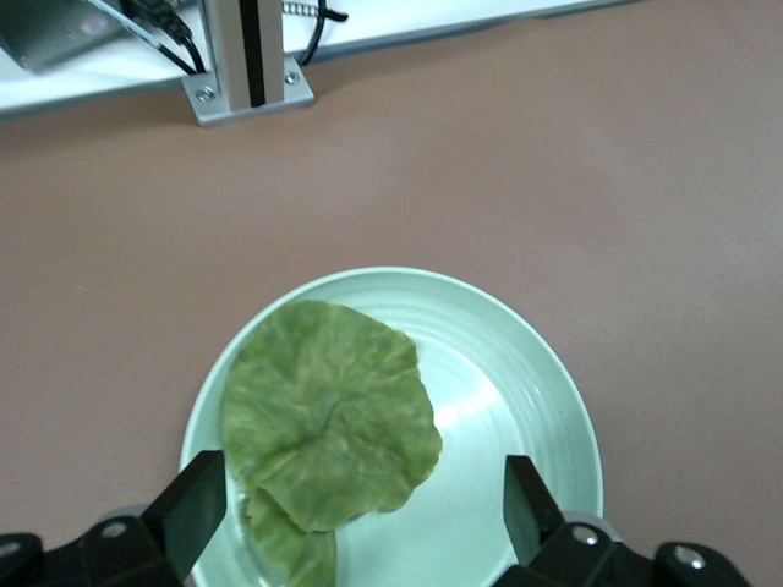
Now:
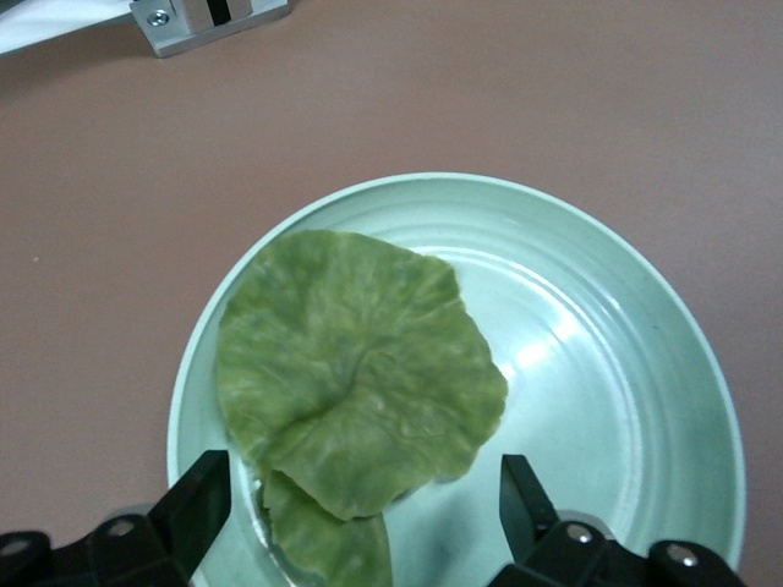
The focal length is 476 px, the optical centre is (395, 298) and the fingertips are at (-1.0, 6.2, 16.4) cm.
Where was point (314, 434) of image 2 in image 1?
[292, 464]
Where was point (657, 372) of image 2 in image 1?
[556, 447]
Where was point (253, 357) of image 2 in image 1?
[253, 397]
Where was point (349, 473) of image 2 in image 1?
[315, 497]
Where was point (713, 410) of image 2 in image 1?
[589, 481]
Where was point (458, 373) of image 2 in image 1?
[406, 429]
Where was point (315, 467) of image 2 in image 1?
[290, 489]
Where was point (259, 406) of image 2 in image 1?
[253, 437]
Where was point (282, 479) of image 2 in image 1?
[264, 495]
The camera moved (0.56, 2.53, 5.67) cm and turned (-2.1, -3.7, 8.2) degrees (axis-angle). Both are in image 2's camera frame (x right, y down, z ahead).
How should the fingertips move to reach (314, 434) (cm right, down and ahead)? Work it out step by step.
Same point in image 1: (292, 464)
Lens distortion: small
Corrected for the turn = (292, 464) rotated by (2.1, 3.7, -8.2) degrees = (348, 454)
Parallax in x = 348 - 314 = 34 px
Pixels from centre = 348 - 395 = -47 px
Depth = (focal length * move right - pixels from centre * move ahead) / parallax = (476 * 0.56 - (-47) * 5.67) / 34 = (266.56 - (-266.49)) / 34 = 533.05 / 34 = 15.7 cm
Right of the camera = (x - centre x) * depth / focal length = (314 - 395) * 15.7 / 476 = -2.7 cm
Down from the camera = (y - centre y) * depth / focal length = (434 - 298) * 15.7 / 476 = 4.5 cm
From the fingertips = (right, down, depth) - fingertips = (-2.7, 4.5, 15.7) - (-1.0, 6.2, 16.4) = (-1.7, -1.7, -0.7) cm
Would the fingertips close on that exact spot? no
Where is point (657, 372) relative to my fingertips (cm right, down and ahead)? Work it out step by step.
Same point in image 1: (556, 447)
Lens distortion: small
Corrected for the turn = (556, 447) rotated by (2.1, 3.7, -8.2) degrees = (608, 405)
Parallax in x = 608 - 657 = -49 px
Pixels from centre = 608 - 395 = 213 px
Depth = (focal length * move right - pixels from centre * move ahead) / parallax = (476 * 0.56 - 213 * 5.67) / (-49) = (266.56 - 1207.71) / (-49) = -941.15 / (-49) = 19.2 cm
Right of the camera = (x - centre x) * depth / focal length = (657 - 395) * 19.2 / 476 = 10.6 cm
Down from the camera = (y - centre y) * depth / focal length = (372 - 298) * 19.2 / 476 = 3.0 cm
From the fingertips = (right, down, depth) - fingertips = (10.6, 3.0, 19.2) - (-1.0, 6.2, 16.4) = (11.6, -3.2, 2.8) cm
Would the fingertips close on that exact spot? no
